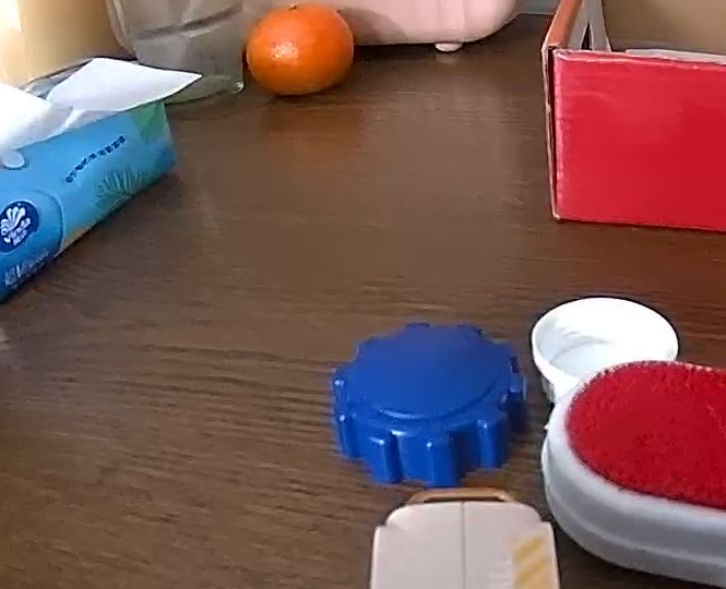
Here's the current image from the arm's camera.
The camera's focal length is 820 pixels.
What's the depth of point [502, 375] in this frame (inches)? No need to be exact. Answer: 9 inches
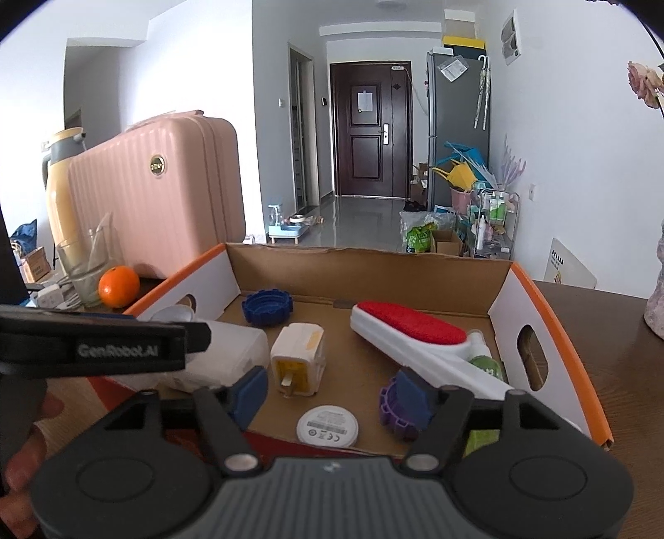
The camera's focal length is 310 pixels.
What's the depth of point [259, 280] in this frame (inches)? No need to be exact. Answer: 14 inches
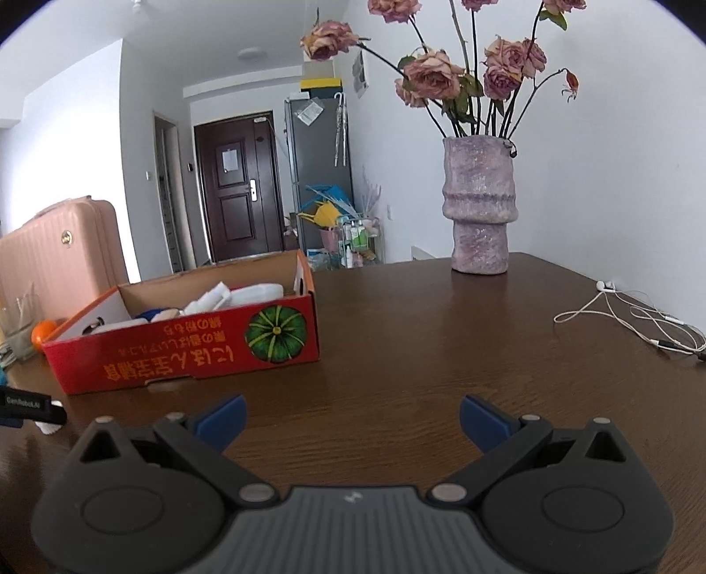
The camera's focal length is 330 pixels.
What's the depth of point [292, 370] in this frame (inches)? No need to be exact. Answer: 13 inches
